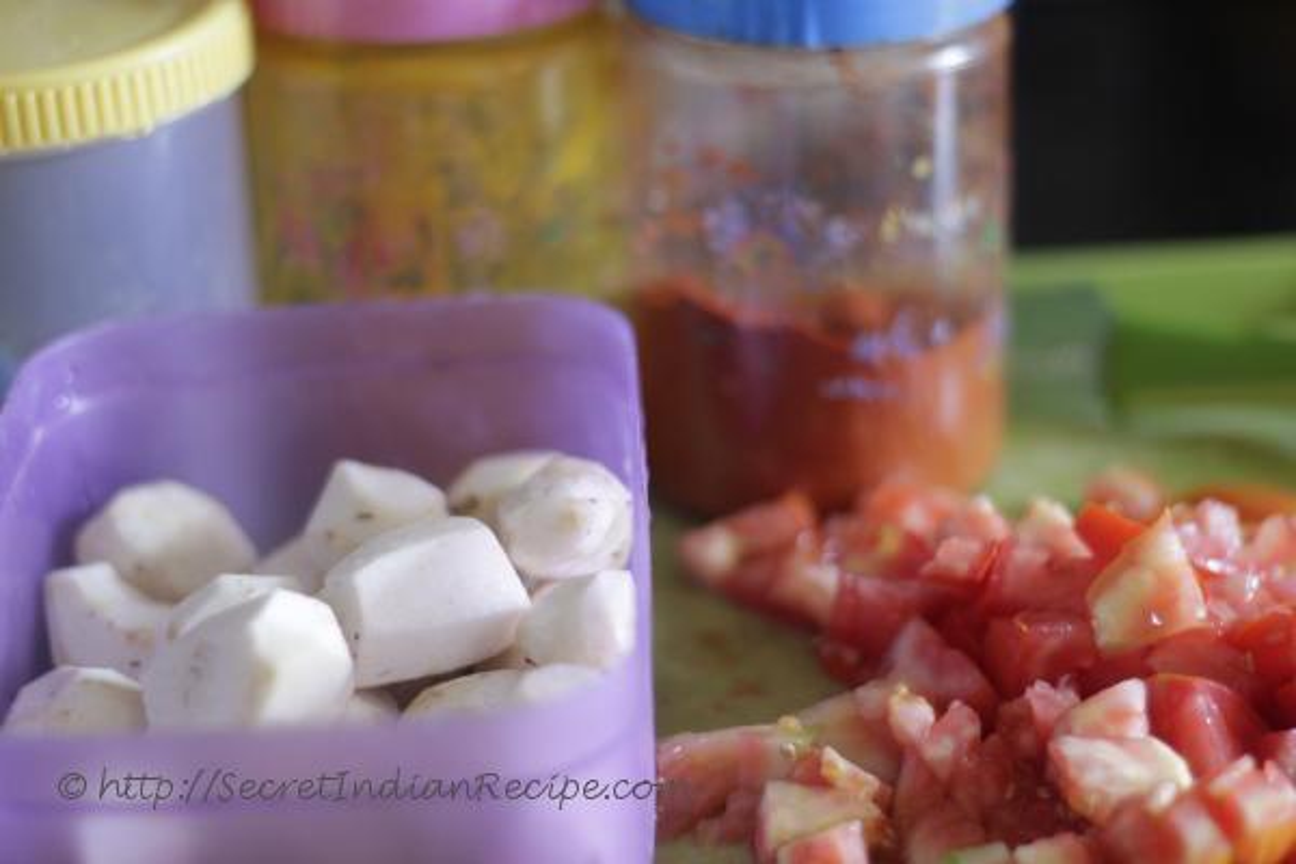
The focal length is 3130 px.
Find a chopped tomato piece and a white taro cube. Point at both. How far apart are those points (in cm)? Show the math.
Chopped tomato piece: pixel (720, 770), depth: about 47.5 cm
White taro cube: pixel (426, 601), depth: about 44.6 cm
Offset in the image plane: about 5.1 cm
Depth offset = 47.5 - 44.6 = 2.9 cm
Straight-line distance = sqrt(offset in the image plane^2 + depth offset^2) = sqrt(5.1^2 + 2.9^2) = 5.9 cm
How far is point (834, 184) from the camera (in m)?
0.540
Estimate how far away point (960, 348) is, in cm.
54.9
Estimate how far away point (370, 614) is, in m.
0.444
